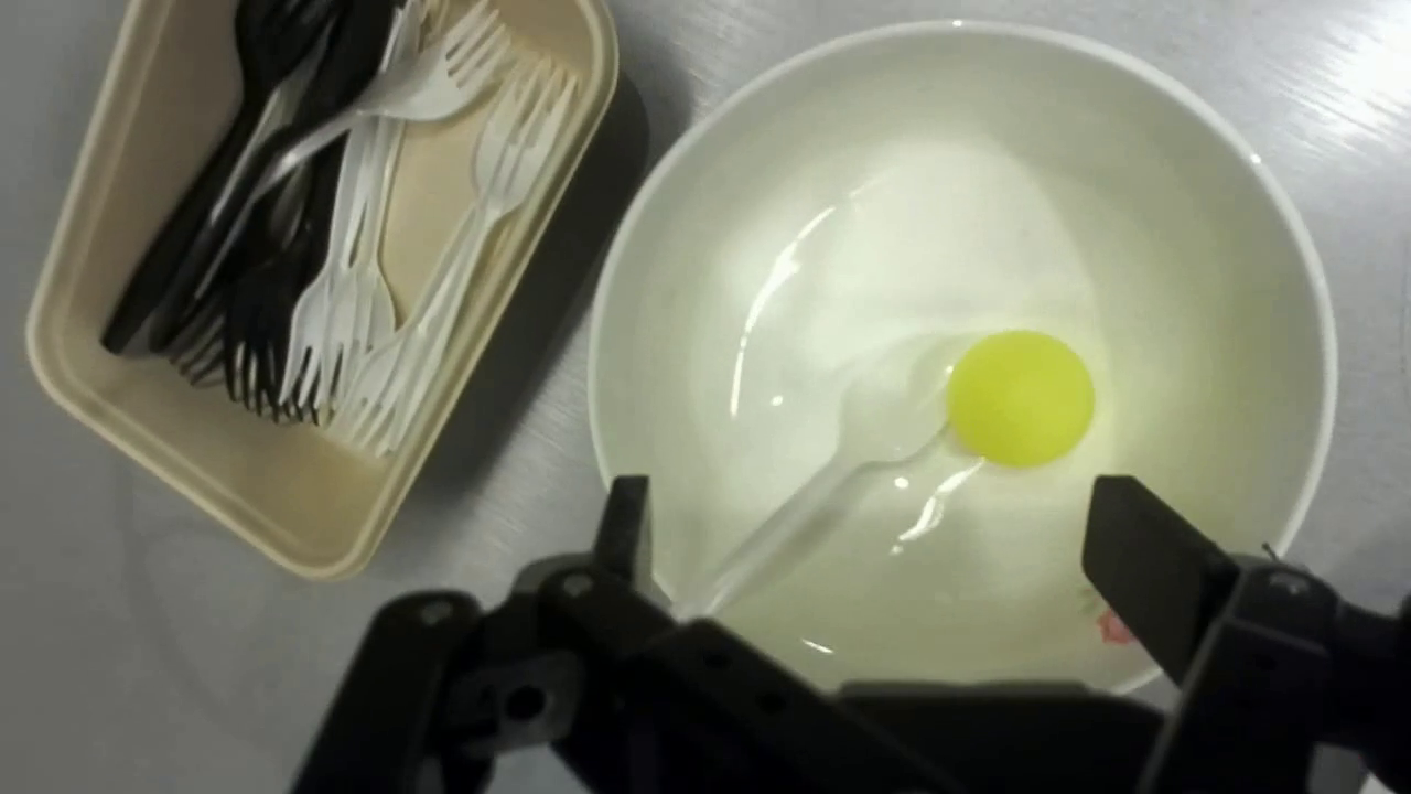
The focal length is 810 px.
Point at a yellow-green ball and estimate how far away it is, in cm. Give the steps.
Location: (1021, 382)
Edge pixels: (946, 399), (1094, 399)
Apparent size = 1094 - 946 = 148 px
True size ≈ 4.0 cm
Depth = focal length × true size / apparent size = 810 × 4.0 / 148 = 21.9 cm
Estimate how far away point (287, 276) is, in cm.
29.8
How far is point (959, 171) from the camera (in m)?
0.238
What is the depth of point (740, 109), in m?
0.195
